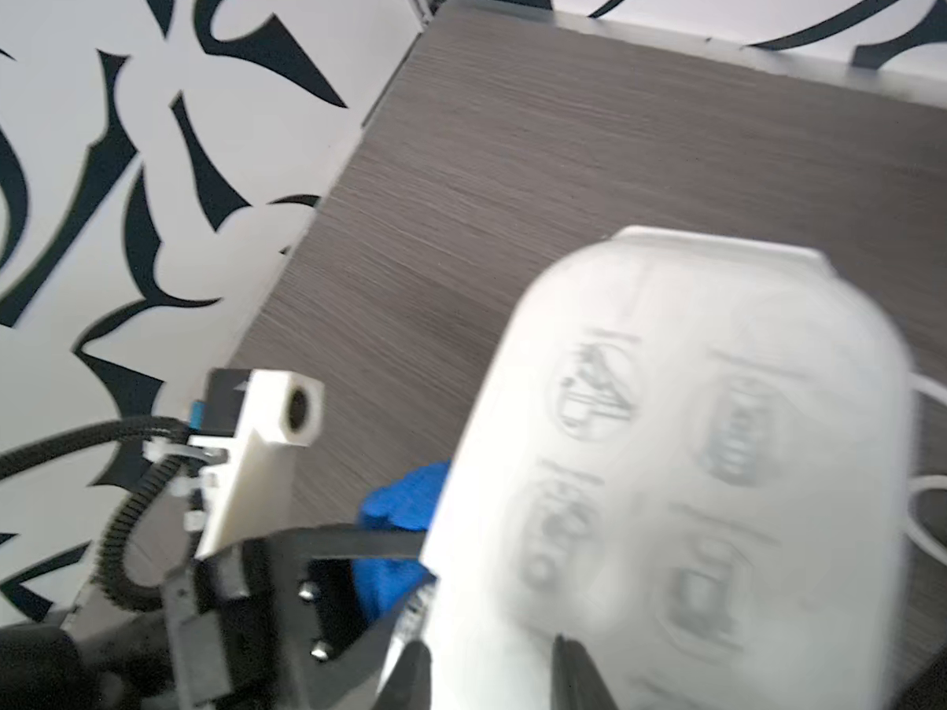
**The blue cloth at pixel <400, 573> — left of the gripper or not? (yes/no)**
yes

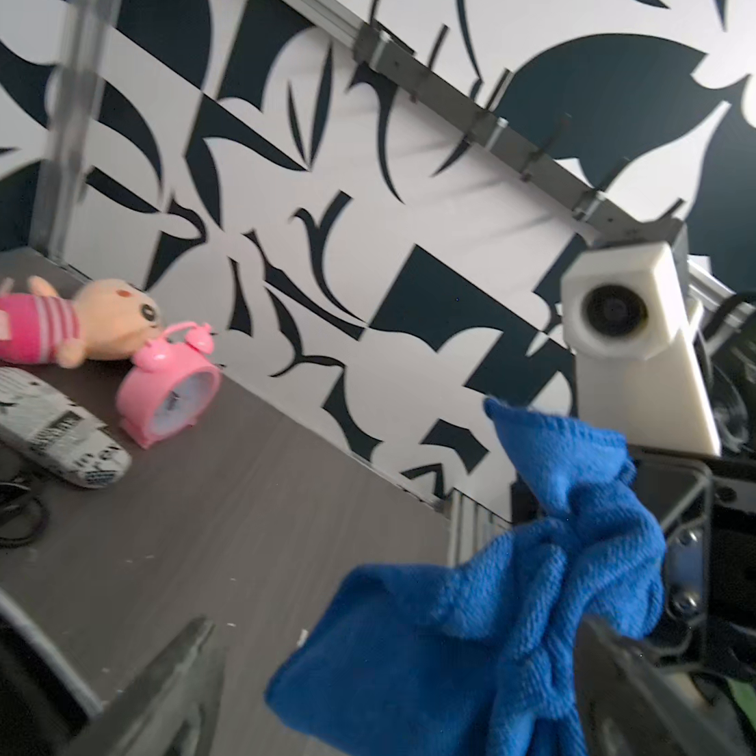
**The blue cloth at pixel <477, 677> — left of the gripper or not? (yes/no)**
no

